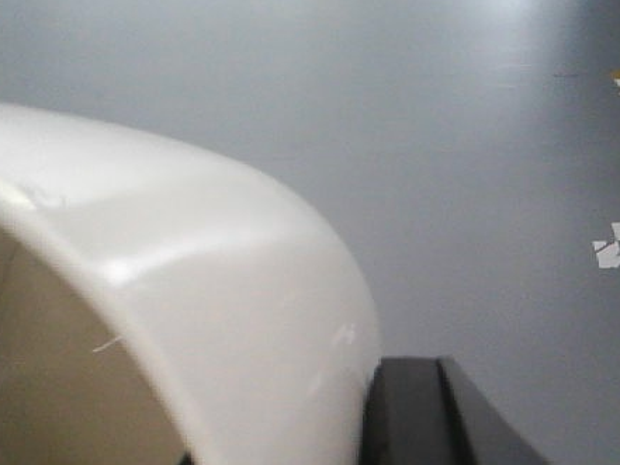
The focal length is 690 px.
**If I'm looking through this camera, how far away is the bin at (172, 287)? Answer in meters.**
0.09 m

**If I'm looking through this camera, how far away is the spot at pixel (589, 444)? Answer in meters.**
1.09 m

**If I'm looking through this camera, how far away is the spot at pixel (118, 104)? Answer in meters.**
1.86 m

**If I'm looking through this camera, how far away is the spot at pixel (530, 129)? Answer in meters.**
1.57 m

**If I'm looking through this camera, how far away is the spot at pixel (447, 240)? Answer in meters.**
1.40 m

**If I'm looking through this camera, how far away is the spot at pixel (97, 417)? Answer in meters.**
0.19 m

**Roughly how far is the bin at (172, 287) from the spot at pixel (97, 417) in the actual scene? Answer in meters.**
0.11 m

